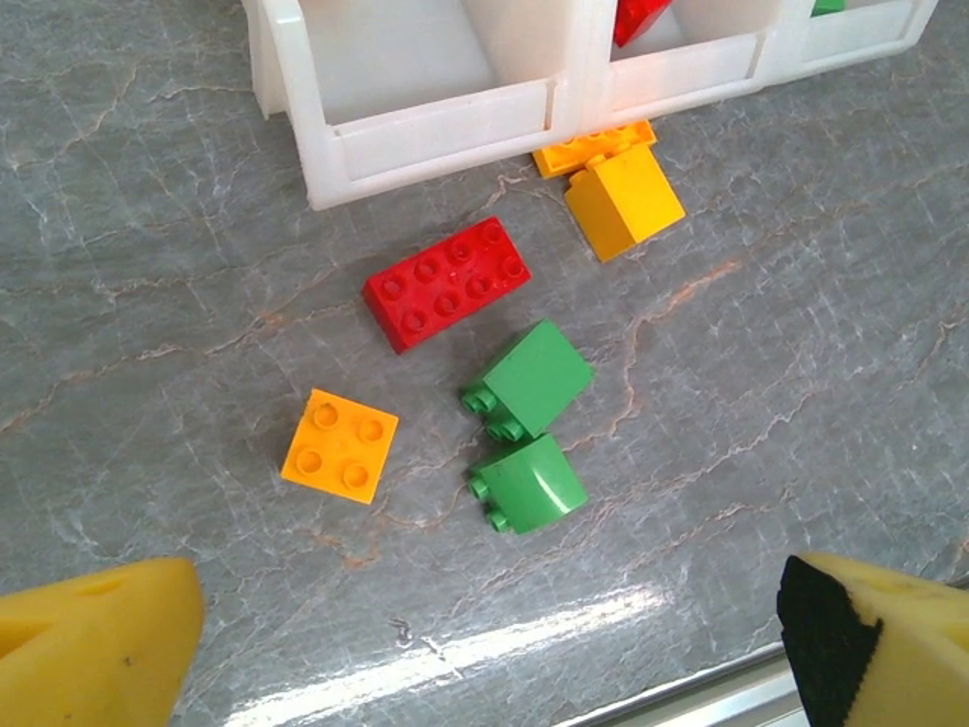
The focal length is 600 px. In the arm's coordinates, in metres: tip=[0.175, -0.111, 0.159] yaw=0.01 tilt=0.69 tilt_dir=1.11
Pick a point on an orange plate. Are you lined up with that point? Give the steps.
Orange plate: pixel (339, 444)
Where the gripper would land if lowered vertically: (354, 510)
Offset right in the image ≈ -0.010 m
Offset up in the image ≈ 0.025 m
Image right, in the arm's axes = (cos(yaw), sin(yaw)) = (cos(0.01), sin(0.01)) = (1.000, 0.010)
Image up, in the arm's axes = (-sin(yaw), cos(yaw)) = (-0.010, 1.000)
Move = offset right * image right + offset up * image up = -0.010 * (1.000, 0.010) + 0.025 * (-0.010, 1.000) = (-0.010, 0.025) m
New position = tip + move = (0.175, -0.111) + (-0.010, 0.025) = (0.165, -0.086) m
Length of the move = sqrt((-0.010)^2 + 0.025^2) = 0.027 m
Lined up (within 0.02 m)? 0.027 >= 0.02, so no
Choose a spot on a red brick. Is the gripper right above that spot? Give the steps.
Red brick: pixel (447, 285)
Where the gripper would land if lowered vertically: (354, 510)
Offset right in the image ≈ 0.034 m
Offset up in the image ≈ 0.091 m
Image right, in the arm's axes = (cos(yaw), sin(yaw)) = (cos(0.01), sin(0.01)) = (1.000, 0.010)
Image up, in the arm's axes = (-sin(yaw), cos(yaw)) = (-0.010, 1.000)
Move = offset right * image right + offset up * image up = 0.034 * (1.000, 0.010) + 0.091 * (-0.010, 1.000) = (0.033, 0.091) m
New position = tip + move = (0.175, -0.111) + (0.033, 0.091) = (0.208, -0.020) m
Length of the move = sqrt(0.033^2 + 0.091^2) = 0.097 m
Lined up (within 0.02 m)? 0.097 >= 0.02, so no
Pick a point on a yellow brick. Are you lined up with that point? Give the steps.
Yellow brick: pixel (623, 200)
Where the gripper would land if lowered vertically: (354, 510)
Offset right in the image ≈ 0.109 m
Offset up in the image ≈ 0.131 m
Image right, in the arm's axes = (cos(yaw), sin(yaw)) = (cos(0.01), sin(0.01)) = (1.000, 0.010)
Image up, in the arm's axes = (-sin(yaw), cos(yaw)) = (-0.010, 1.000)
Move = offset right * image right + offset up * image up = 0.109 * (1.000, 0.010) + 0.131 * (-0.010, 1.000) = (0.108, 0.132) m
New position = tip + move = (0.175, -0.111) + (0.108, 0.132) = (0.283, 0.021) m
Length of the move = sqrt(0.108^2 + 0.132^2) = 0.171 m
Lined up (within 0.02 m)? 0.171 >= 0.02, so no
